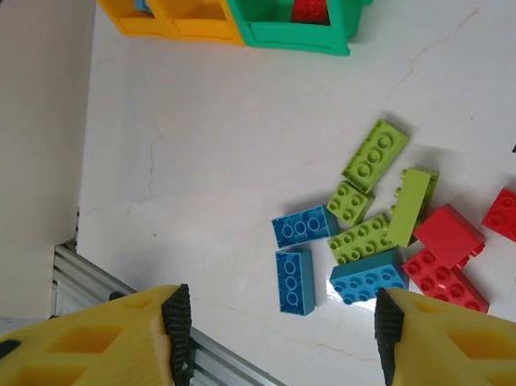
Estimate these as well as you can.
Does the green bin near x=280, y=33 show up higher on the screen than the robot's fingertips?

yes

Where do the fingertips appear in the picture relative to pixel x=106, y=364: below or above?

above

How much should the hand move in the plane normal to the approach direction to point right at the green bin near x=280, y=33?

left by 2 millimeters and up by 34 millimeters

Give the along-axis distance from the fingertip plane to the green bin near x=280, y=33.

roughly 307 millimeters

